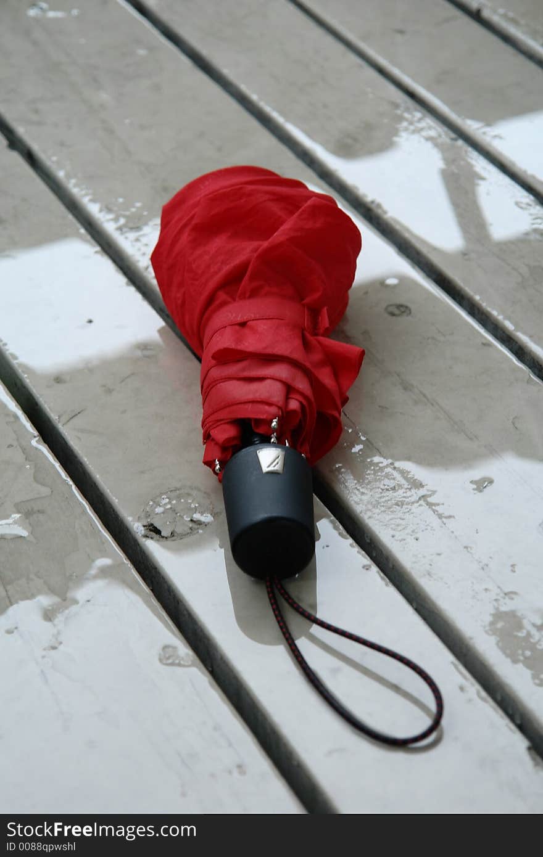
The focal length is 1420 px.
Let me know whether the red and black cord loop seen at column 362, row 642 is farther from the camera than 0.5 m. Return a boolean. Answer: true
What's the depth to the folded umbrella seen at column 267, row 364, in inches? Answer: about 28.3 in
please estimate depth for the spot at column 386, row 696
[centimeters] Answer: about 65.1 cm
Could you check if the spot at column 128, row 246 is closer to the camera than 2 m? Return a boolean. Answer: true
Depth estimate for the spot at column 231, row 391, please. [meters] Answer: about 0.712 m
